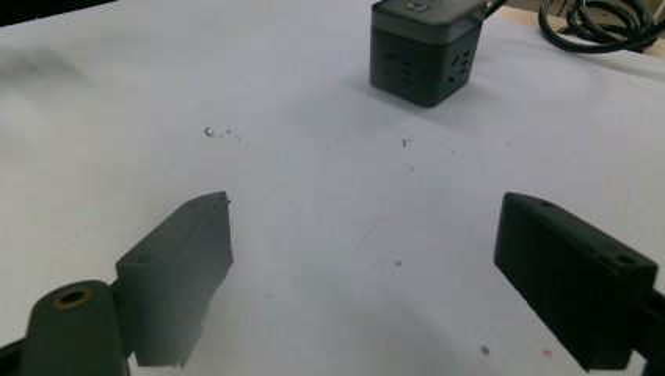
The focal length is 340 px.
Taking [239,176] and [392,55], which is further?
[392,55]

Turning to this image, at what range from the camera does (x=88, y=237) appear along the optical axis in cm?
17.2

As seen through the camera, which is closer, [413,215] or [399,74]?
[413,215]

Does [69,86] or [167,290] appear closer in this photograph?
[167,290]

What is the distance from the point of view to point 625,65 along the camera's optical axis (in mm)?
267

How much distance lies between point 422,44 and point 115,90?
245mm

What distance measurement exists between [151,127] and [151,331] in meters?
0.21

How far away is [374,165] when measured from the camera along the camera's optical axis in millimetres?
199

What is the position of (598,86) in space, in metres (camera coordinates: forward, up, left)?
(0.247, 0.074, -0.195)

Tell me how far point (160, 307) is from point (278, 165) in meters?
0.14

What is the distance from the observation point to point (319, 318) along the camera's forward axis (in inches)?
5.39

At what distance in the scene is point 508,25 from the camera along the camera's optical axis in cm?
33.0

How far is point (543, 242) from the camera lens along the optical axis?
80 millimetres

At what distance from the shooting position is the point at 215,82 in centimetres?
28.0

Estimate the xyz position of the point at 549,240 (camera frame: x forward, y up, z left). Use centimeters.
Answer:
(7.8, -1.2, -5.0)

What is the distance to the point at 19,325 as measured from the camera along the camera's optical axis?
0.13 m

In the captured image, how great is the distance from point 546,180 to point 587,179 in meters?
0.02
